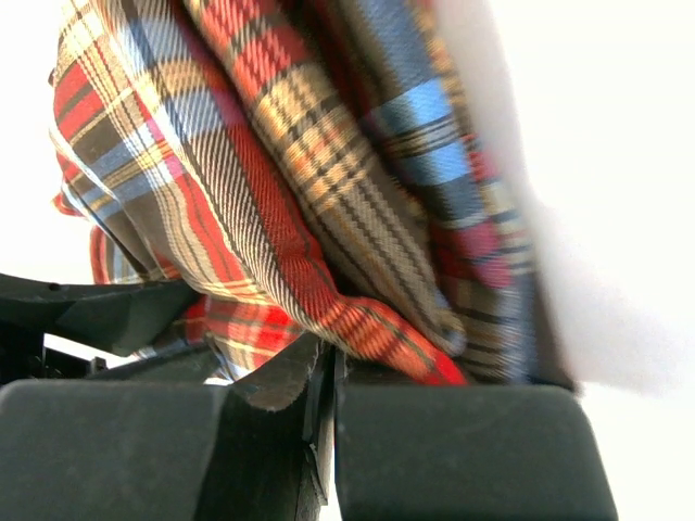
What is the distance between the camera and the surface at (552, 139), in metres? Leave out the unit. 0.089
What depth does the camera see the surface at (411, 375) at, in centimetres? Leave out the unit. 9.5
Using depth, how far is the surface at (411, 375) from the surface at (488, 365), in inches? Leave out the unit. 1.2
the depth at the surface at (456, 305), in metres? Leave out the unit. 0.115
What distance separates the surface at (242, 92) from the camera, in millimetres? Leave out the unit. 106
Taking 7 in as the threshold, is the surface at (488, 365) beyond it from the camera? no
